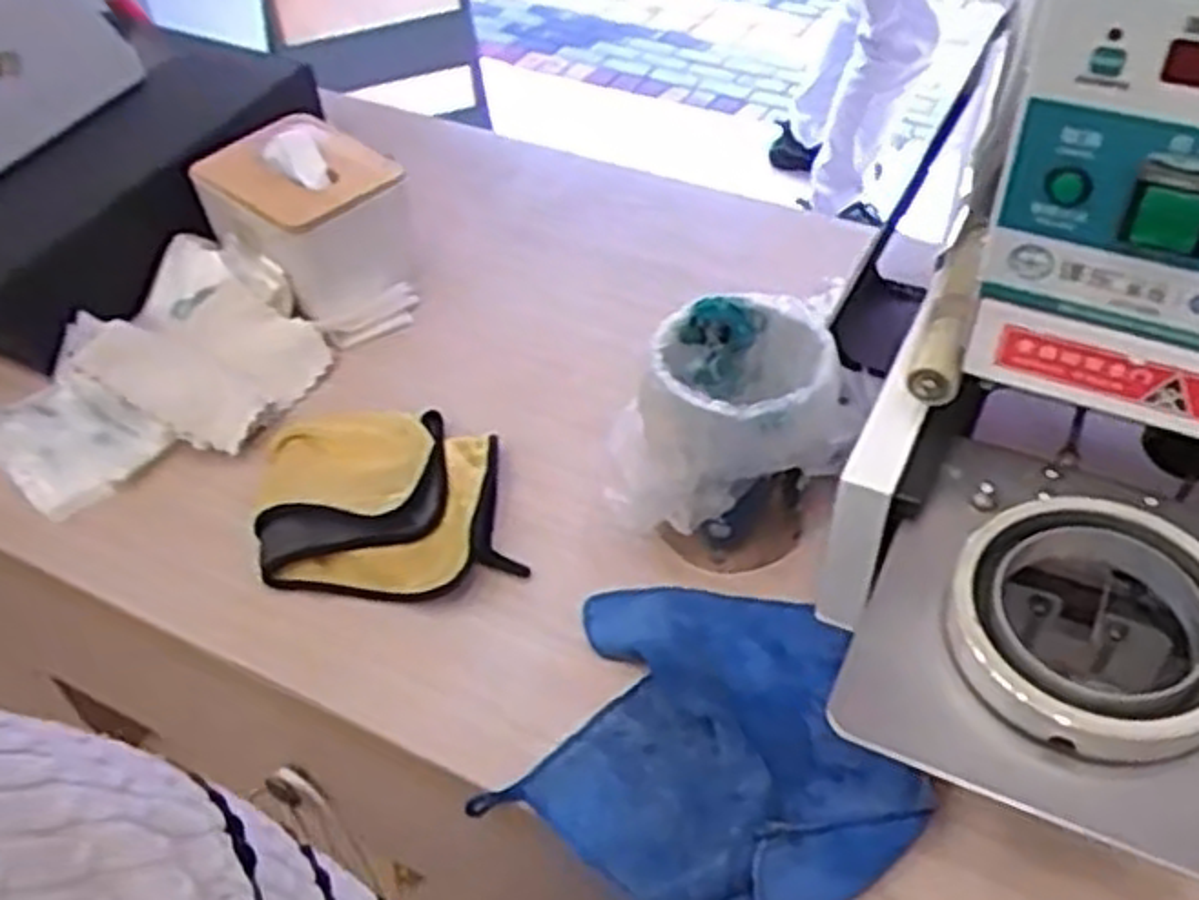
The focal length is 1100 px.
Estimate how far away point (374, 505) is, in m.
0.73
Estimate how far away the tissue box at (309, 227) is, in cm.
92.0
